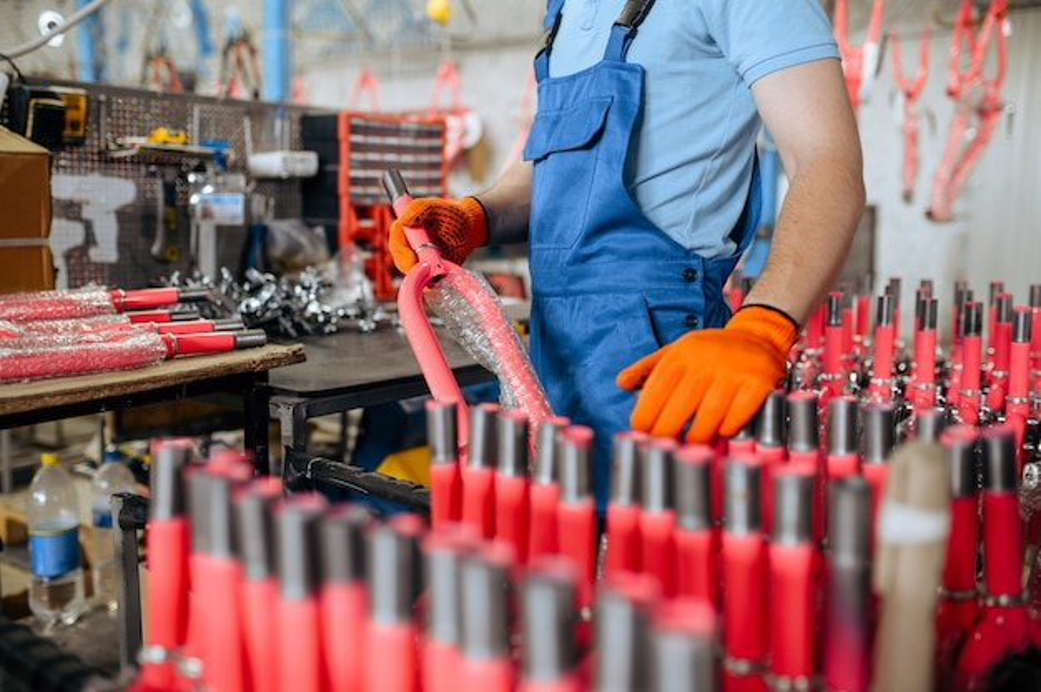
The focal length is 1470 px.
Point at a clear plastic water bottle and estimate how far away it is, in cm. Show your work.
Position in the image: (54, 544)
Opposite edges: (50, 454), (57, 621)
Size in pixels = √((57 − 50)² + (621 − 454)²) = 167 px
Physical size ≈ 34.5 cm
Depth = focal length × physical size ÷ size in pixels = 1470 × 34.5 ÷ 167 = 303.7 cm
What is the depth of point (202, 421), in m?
3.590
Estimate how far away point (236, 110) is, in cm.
363.7
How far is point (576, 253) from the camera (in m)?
2.015
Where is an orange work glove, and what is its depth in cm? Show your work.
Position in the image: (712, 376)
Opposite edges: (629, 421), (797, 328)
Size in pixels = √((797 − 629)² + (421 − 328)²) = 192 px
Physical size ≈ 19.8 cm
Depth = focal length × physical size ÷ size in pixels = 1470 × 19.8 ÷ 192 = 151.6 cm
